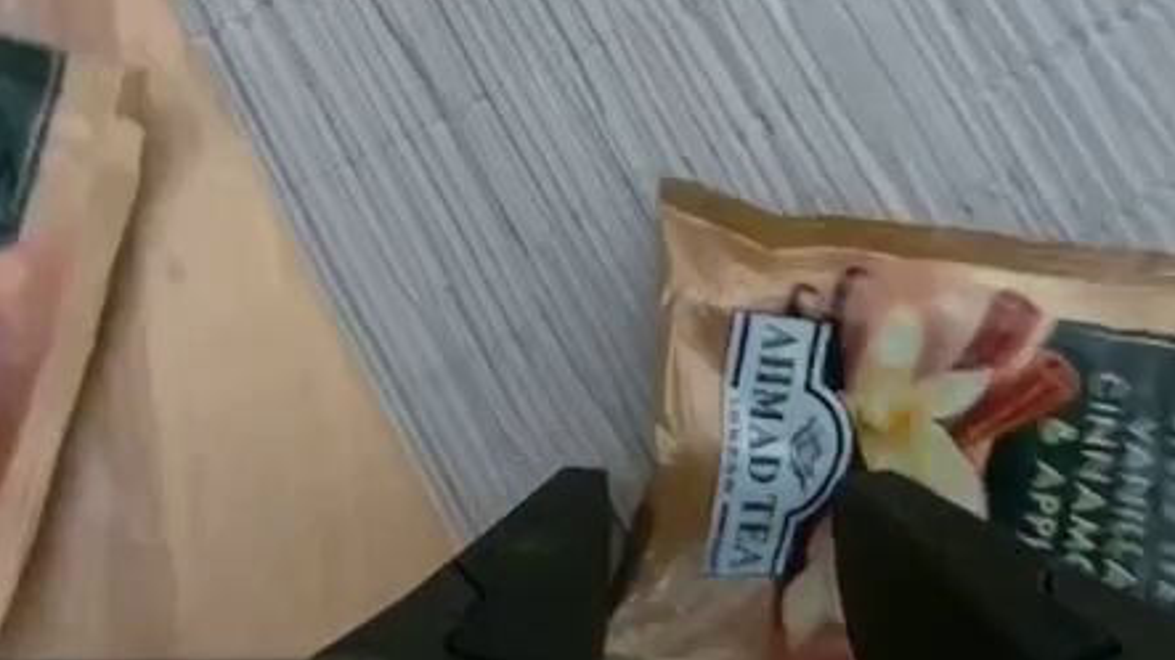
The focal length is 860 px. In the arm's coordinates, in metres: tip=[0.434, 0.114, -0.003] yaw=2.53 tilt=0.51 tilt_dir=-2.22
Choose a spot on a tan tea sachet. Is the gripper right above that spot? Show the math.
Tan tea sachet: pixel (950, 443)
Where the gripper would land: (725, 484)
Gap right in the picture ≈ 0.025 m
Gap up in the picture ≈ 0.006 m
Picture right, in the arm's axes = (cos(yaw), sin(yaw)) = (cos(2.53), sin(2.53)) = (-0.819, 0.574)
Picture up, in the arm's axes = (-sin(yaw), cos(yaw)) = (-0.574, -0.819)
Move = gap right · picture right + gap up · picture up = 0.025 · (-0.819, 0.574) + 0.006 · (-0.574, -0.819) = (-0.024, 0.009) m
Target = tip + move = (0.434, 0.114) + (-0.024, 0.009) = (0.410, 0.123) m
Distance to move = √((-0.024)² + 0.009²) = 0.026 m
Lined up (within 0.02 m)? 0.026 ≥ 0.02, so no
